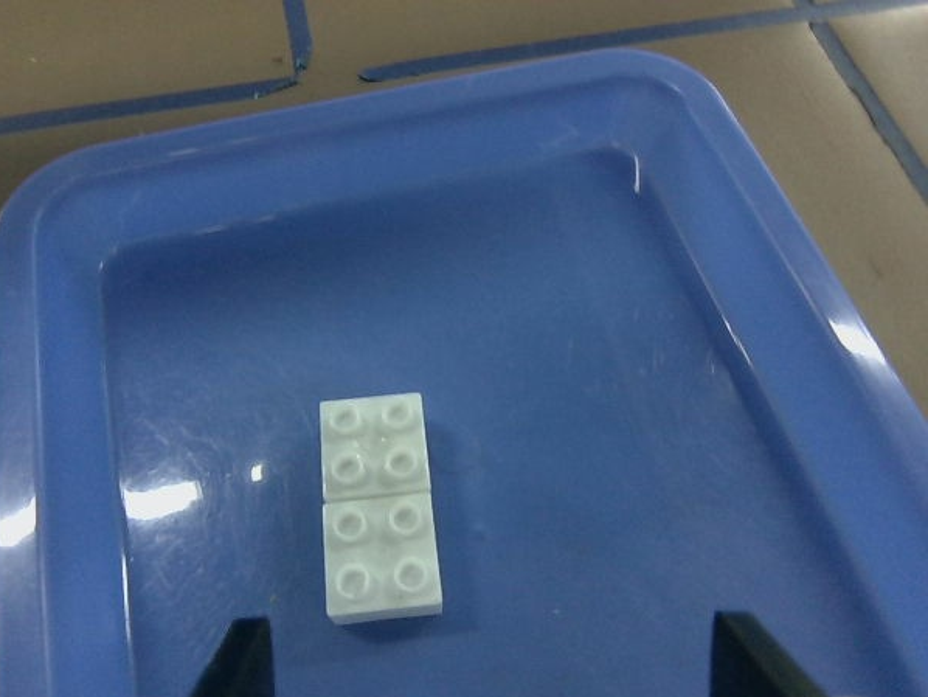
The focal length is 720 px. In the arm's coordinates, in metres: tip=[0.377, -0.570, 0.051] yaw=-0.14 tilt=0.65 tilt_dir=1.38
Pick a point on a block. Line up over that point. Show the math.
Block: pixel (380, 554)
Spot straight below the gripper: (470, 671)
Gap right in the picture ≈ -0.025 m
Gap up in the picture ≈ 0.030 m
Picture right, in the arm's axes = (cos(yaw), sin(yaw)) = (cos(-0.14), sin(-0.14)) = (0.990, -0.140)
Picture up, in the arm's axes = (-sin(yaw), cos(yaw)) = (0.140, 0.990)
Move = gap right × picture right + gap up × picture up = -0.025 × (0.990, -0.140) + 0.030 × (0.140, 0.990) = (-0.021, 0.033) m
Target = tip + move = (0.377, -0.570) + (-0.021, 0.033) = (0.356, -0.537) m
Length of the move = √((-0.021)² + 0.033²) = 0.039 m
Lined up before the move (within 0.02 m)? 0.039 ≥ 0.02, so no
